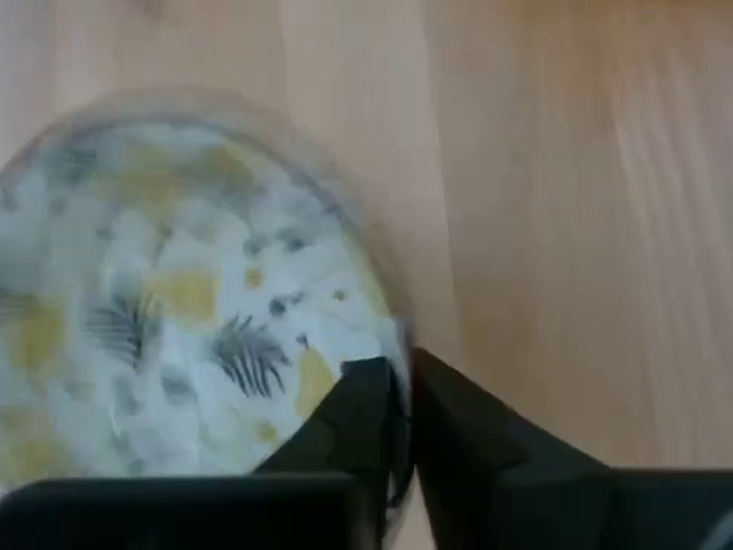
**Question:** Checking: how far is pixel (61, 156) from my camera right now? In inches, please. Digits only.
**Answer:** 4.8

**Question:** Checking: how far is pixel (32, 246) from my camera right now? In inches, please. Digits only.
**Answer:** 5.1

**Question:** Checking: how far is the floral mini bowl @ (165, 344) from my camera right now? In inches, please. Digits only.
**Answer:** 5.4

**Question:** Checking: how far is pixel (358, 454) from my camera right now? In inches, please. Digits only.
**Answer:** 2.5

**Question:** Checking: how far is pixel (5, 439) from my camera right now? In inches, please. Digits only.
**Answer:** 5.1

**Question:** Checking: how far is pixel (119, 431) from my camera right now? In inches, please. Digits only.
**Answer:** 5.4

